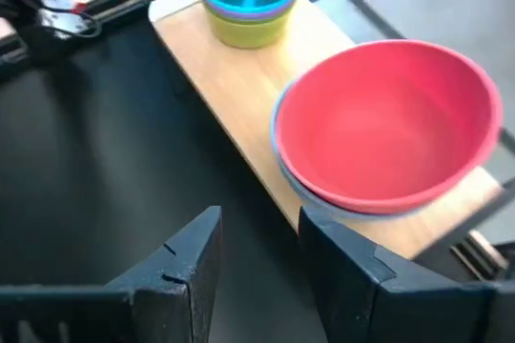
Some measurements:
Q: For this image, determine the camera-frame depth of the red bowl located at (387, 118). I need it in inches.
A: 10.9 in
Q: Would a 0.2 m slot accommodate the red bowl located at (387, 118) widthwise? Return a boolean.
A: True
